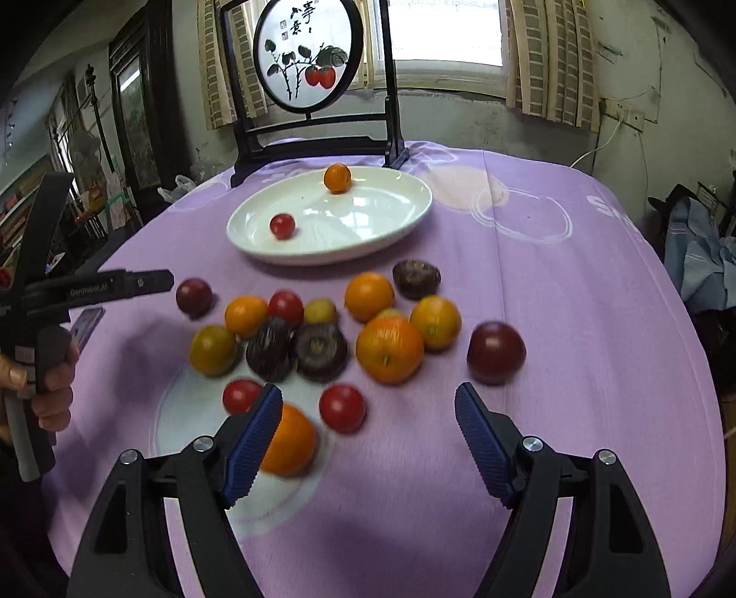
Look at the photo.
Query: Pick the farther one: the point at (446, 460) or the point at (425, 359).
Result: The point at (425, 359).
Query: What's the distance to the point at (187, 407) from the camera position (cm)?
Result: Around 18.2 centimeters.
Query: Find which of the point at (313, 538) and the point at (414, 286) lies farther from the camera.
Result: The point at (414, 286).
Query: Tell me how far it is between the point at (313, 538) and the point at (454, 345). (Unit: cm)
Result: Around 16.5 centimeters.
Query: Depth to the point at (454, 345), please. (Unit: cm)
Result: Around 20.6 centimeters.
